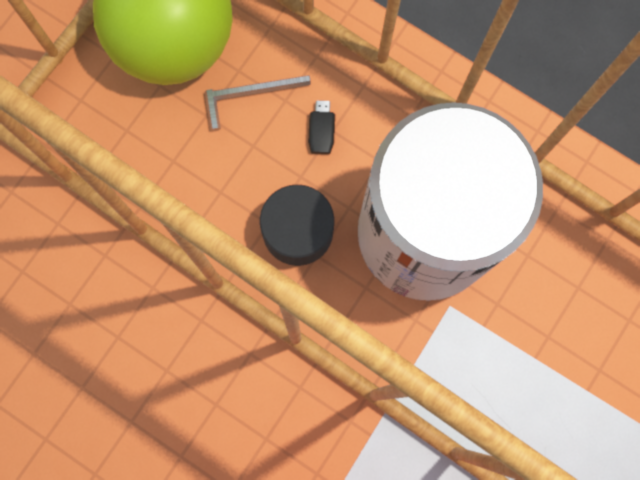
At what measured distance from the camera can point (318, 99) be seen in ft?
1.611

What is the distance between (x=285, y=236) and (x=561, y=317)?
0.155 meters

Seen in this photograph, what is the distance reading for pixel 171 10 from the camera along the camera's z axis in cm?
43.0

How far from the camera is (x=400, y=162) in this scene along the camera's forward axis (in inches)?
14.55

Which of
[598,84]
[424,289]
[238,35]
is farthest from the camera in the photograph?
[238,35]

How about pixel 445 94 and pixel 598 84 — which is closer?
pixel 598 84

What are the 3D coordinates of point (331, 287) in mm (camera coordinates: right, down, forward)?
(6, 26, 471)

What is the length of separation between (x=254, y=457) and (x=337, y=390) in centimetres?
5.5

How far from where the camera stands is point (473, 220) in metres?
0.365

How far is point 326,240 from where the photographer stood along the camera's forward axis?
0.447m

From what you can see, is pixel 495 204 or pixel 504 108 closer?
pixel 495 204

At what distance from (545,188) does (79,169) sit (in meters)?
0.261

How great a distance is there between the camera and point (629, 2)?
119.7 cm

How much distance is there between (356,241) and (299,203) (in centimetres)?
4.4

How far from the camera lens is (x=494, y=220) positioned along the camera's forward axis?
365 millimetres

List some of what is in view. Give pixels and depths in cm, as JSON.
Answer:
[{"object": "cylinder", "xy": [297, 224], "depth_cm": 44.8}, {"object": "plug", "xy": [321, 129], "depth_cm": 48.0}]

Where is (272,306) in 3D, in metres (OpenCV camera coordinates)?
(-0.026, 0.036, 0.469)

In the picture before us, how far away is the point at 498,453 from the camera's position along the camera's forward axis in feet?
0.853
